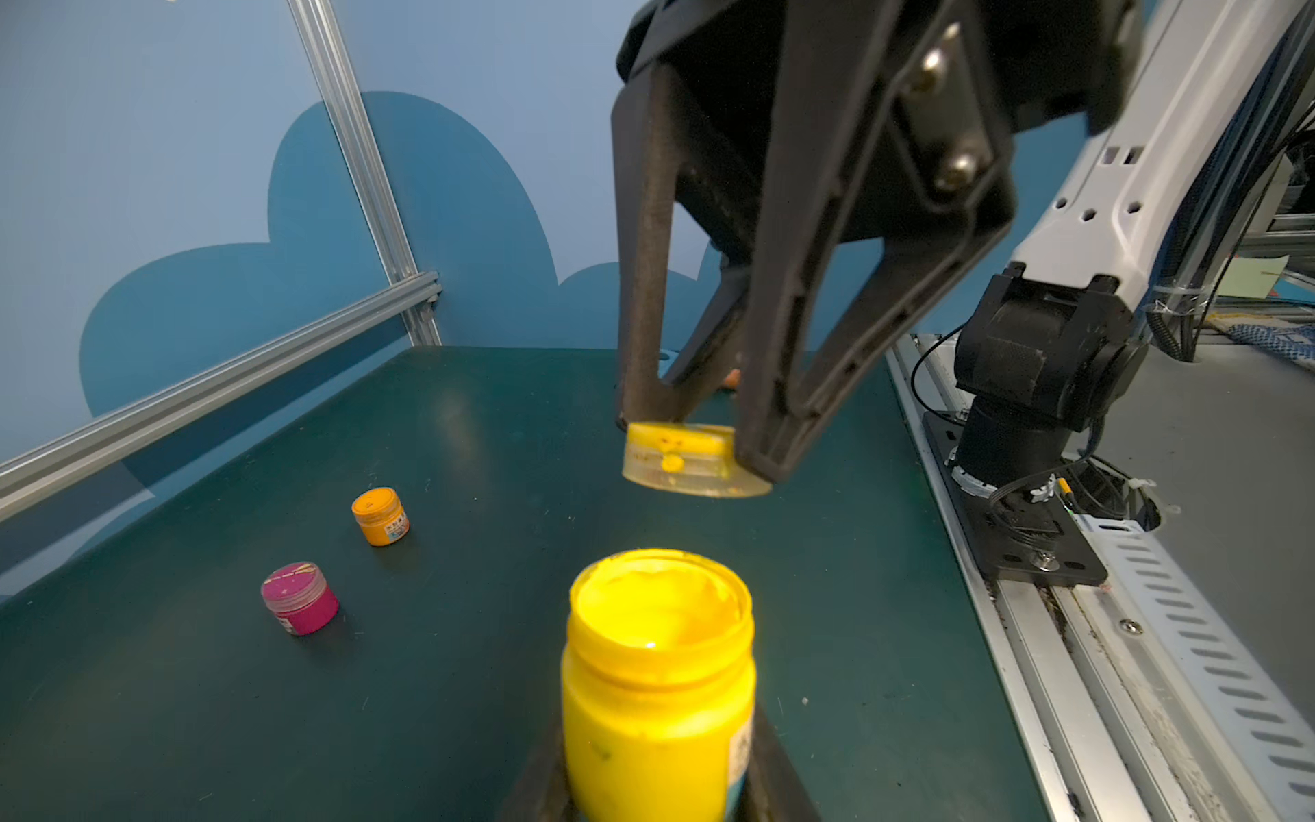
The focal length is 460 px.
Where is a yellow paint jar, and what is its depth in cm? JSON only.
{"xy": [659, 675], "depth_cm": 6.0}
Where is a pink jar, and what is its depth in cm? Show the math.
Location: (298, 597)
Edge pixels: (282, 568), (317, 629)
Apparent span = √((317 - 282)² + (629 - 568)²) = 70 px
Real span ≈ 4.3 cm
Distance = focal length × real span / apparent span = 460 × 4.3 / 70 = 28.3 cm
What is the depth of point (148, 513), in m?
0.44
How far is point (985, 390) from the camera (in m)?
0.32
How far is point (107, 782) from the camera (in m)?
0.24
